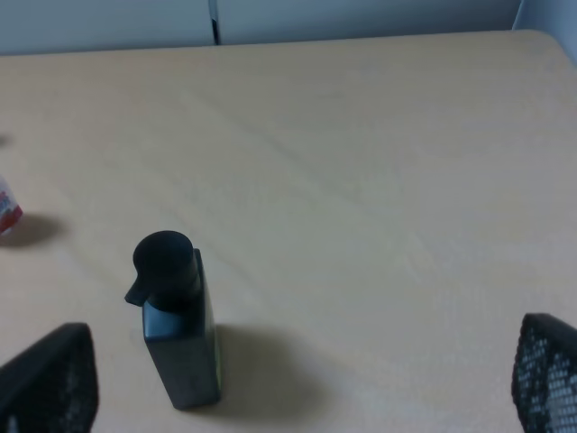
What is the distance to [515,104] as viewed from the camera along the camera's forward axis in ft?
1.954

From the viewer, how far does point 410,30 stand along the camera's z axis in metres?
0.701

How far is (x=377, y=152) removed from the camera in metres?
0.546

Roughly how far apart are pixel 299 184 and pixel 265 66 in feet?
0.618

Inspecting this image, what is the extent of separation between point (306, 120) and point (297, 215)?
13.0 centimetres

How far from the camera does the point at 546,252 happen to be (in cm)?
47.0

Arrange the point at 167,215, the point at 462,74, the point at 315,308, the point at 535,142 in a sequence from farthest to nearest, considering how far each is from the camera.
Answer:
the point at 462,74 > the point at 535,142 > the point at 167,215 > the point at 315,308

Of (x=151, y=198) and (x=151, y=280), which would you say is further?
(x=151, y=198)

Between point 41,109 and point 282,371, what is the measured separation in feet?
1.267

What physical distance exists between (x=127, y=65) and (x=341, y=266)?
0.359 metres

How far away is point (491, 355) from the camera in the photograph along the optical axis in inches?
16.08

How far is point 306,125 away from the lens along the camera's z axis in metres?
0.570

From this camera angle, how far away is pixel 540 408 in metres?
0.101

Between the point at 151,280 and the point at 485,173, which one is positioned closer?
the point at 151,280

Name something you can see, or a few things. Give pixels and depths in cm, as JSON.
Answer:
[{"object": "larger dark-green bottle", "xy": [176, 316], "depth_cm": 31.1}]

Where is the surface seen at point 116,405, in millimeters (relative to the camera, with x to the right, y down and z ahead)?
(-120, 130, 382)

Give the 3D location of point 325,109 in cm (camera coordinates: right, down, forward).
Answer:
(3.8, -11.5, 58.6)

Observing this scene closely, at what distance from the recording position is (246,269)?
455 millimetres
